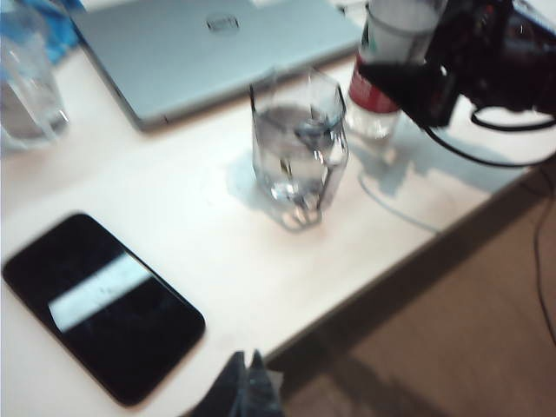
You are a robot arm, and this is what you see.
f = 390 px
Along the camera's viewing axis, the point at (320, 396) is 40.4 in out.
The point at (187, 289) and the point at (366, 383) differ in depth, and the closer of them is the point at (187, 289).
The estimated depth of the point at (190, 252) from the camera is 13.8 in.
